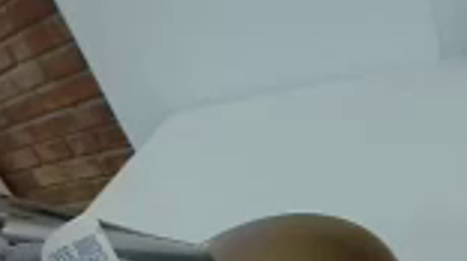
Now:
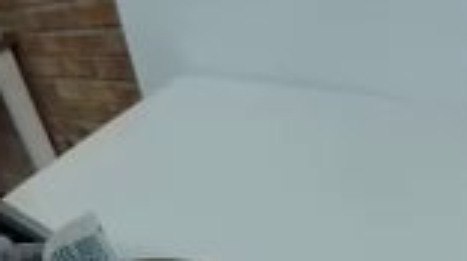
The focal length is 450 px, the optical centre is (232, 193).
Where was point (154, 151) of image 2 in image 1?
[173, 176]
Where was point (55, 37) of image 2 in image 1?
[24, 128]
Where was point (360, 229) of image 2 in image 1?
[388, 169]
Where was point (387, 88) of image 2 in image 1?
[360, 66]
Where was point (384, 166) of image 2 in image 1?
[385, 120]
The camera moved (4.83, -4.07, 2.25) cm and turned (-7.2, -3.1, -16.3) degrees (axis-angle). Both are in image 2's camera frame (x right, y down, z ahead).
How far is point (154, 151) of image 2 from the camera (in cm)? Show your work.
In image 1: (173, 176)
Lens distortion: small
With the camera's turn undone = (173, 176) rotated by (7.2, 3.1, 16.3) degrees = (212, 107)
Shift in x = 212 - 154 = 58 px
Pixels from centre = 212 - 232 = -20 px
Depth = (focal length × move right - pixels from centre × move ahead) / shift = (450 × 4.83 - (-20) × 2.25) / 58 = (2173.5 - (-45)) / 58 = 2218.5 / 58 = 38.2 cm
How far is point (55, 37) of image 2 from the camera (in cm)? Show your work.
In image 1: (24, 128)
Lens distortion: too large to triangulate
Depth ≈ 93.3 cm
